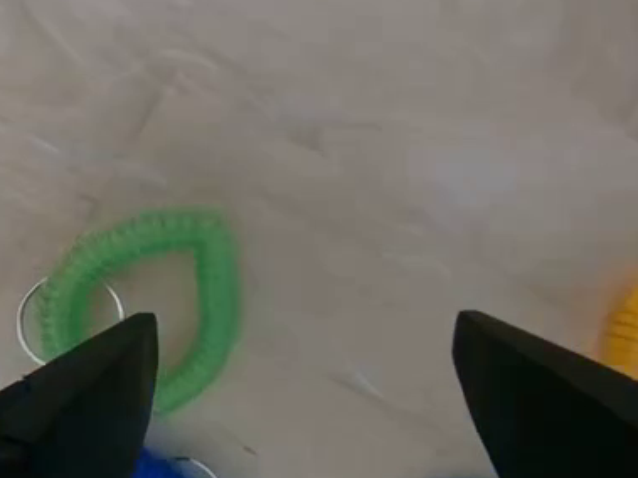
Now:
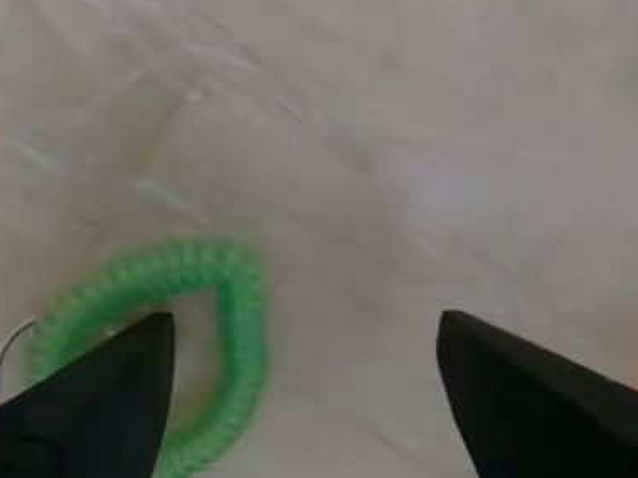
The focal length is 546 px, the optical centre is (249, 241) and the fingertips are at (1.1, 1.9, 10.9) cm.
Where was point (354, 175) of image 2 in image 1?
[307, 155]
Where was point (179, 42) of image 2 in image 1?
[154, 49]
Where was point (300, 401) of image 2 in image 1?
[269, 347]
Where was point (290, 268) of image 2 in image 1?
[255, 232]
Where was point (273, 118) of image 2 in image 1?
[236, 108]
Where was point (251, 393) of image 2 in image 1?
[225, 339]
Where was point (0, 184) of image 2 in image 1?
[14, 167]
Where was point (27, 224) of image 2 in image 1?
[37, 200]
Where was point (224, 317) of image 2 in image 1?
[201, 273]
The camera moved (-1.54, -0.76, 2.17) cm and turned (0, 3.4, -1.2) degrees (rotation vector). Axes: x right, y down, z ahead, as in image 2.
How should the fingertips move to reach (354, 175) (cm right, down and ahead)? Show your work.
In image 1: (307, 155)
Lens distortion: small
With the camera's turn undone = (307, 155) rotated by (0, -3.4, 1.2) degrees = (276, 156)
Shift in x = 276 - 354 = -78 px
Pixels from centre = 276 - 249 = 27 px
Depth = (focal length * move right - pixels from centre * move ahead) / shift = (546 * (-1.54) - 27 * 2.17) / (-78) = (-840.84 - 58.59) / (-78) = -899.43 / (-78) = 11.5 cm
Right of the camera = (x - centre x) * depth / focal length = (354 - 249) * 11.5 / 546 = 2.2 cm
Down from the camera = (y - centre y) * depth / focal length = (175 - 241) * 11.5 / 546 = -1.4 cm
Offset = (right, down, depth) - fingertips = (2.2, -1.4, 11.5) - (1.1, 1.9, 10.9) = (1.1, -3.3, 0.6) cm
Between the fingers? no
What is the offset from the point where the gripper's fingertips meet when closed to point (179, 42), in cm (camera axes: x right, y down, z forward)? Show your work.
In image 1: (154, 49)
Lens distortion: small
With the camera's turn undone = (154, 49) rotated by (0, -3.4, 1.2) degrees = (124, 44)
Shift in x = 124 - 179 = -55 px
Pixels from centre = 124 - 249 = -125 px
Depth = (focal length * move right - pixels from centre * move ahead) / shift = (546 * (-1.54) - (-125) * 2.17) / (-55) = (-840.84 - (-271.25)) / (-55) = -569.59 / (-55) = 10.4 cm
Right of the camera = (x - centre x) * depth / focal length = (179 - 249) * 10.4 / 546 = -1.3 cm
Down from the camera = (y - centre y) * depth / focal length = (42 - 241) * 10.4 / 546 = -3.8 cm
Offset = (right, down, depth) - fingertips = (-1.3, -3.8, 10.4) - (1.1, 1.9, 10.9) = (-2.4, -5.7, -0.5) cm
Between the fingers? no
